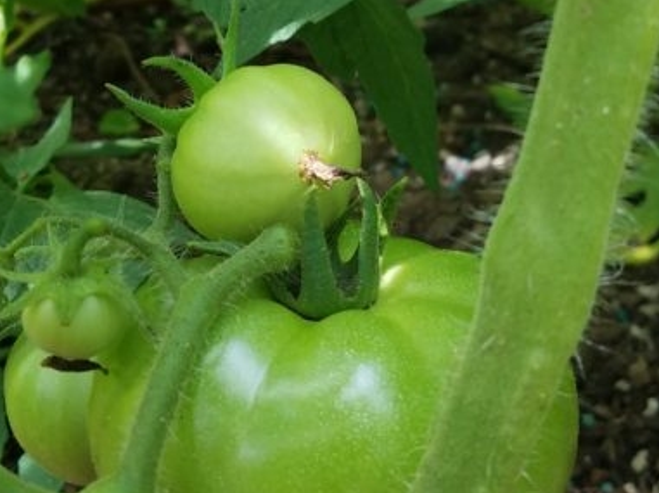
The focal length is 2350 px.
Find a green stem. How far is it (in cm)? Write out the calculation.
Pixel: (191, 348)
Edge pixels: (120, 490), (272, 227)
Apparent size = sqrt((272 - 120)^2 + (490 - 227)^2) = 304 px
True size ≈ 5.1 cm
Distance = focal length * true size / apparent size = 2350 * 5.1 / 304 = 39.4 cm
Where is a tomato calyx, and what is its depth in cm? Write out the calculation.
Pixel: (332, 268)
Edge pixels: (301, 317), (376, 199)
Apparent size = sqrt((376 - 301)^2 + (317 - 199)^2) = 140 px
True size ≈ 2.5 cm
Distance = focal length * true size / apparent size = 2350 * 2.5 / 140 = 42.0 cm
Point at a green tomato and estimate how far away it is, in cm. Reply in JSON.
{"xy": [338, 438], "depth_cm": 40.3}
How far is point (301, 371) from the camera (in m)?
0.409
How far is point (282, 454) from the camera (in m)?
0.404
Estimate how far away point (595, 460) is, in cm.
56.8
